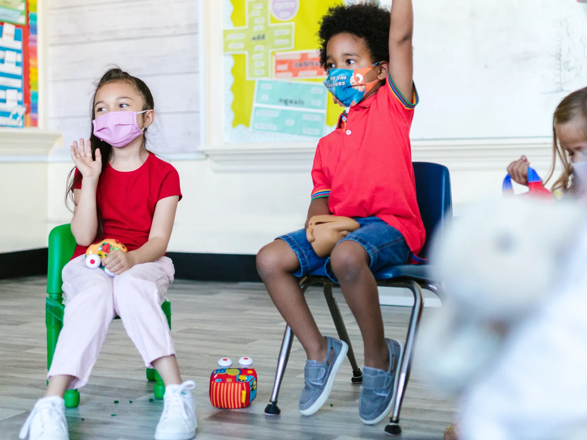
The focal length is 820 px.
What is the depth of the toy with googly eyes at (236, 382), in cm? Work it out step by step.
Edge pixels: (227, 357), (227, 408)
Actual size ≈ 12.6 cm
Size in the image = 408 - 357 = 51 px
Distance from the camera = focal length * actual size / size in the image = 820 * 12.6 / 51 = 202.6 cm
